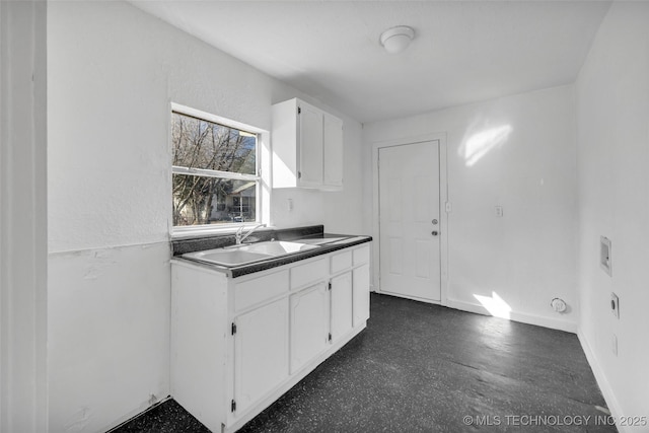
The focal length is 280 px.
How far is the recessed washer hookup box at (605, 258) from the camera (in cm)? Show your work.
Endpoints: (605, 236), (605, 272)
Real span: about 22.3 cm
Span in pixels = 272 - 236 = 36 px
Distance = focal length * real span / span in pixels = 280 * 22.3 / 36 = 173.4 cm
